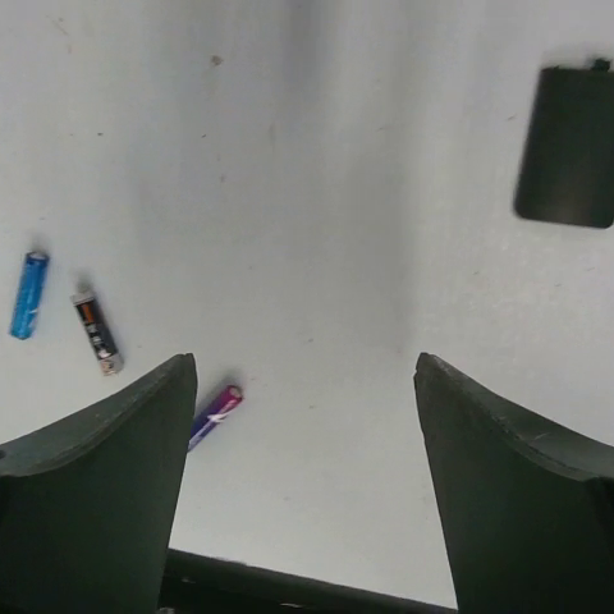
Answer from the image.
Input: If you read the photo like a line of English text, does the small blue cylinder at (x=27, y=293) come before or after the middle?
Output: before
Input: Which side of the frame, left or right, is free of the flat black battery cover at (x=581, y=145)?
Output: left
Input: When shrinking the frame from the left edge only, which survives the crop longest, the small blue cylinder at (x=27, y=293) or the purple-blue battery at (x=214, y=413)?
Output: the purple-blue battery
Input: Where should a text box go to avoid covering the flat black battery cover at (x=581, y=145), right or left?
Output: left
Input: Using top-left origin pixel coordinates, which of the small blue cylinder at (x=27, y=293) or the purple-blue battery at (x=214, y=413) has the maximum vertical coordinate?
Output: the purple-blue battery
